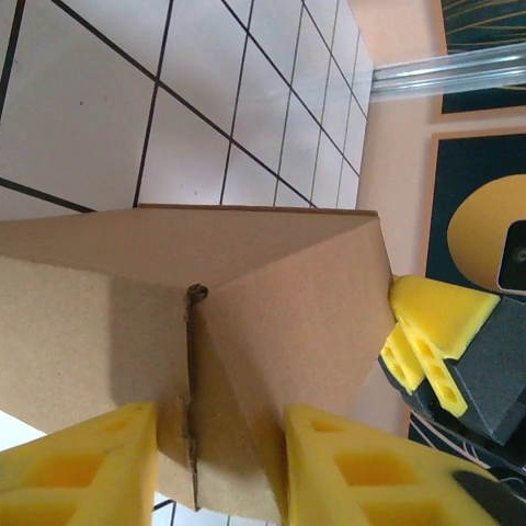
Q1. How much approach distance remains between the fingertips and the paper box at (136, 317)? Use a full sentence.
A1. Depth-wise, along the approach, the paper box at (136, 317) lies in front of the fingers by 0.4 inches.

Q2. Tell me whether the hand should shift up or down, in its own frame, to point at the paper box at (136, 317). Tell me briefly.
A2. You'd move up.

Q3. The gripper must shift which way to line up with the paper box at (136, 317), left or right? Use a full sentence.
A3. Relative to my fingers, the paper box at (136, 317) is on my left.

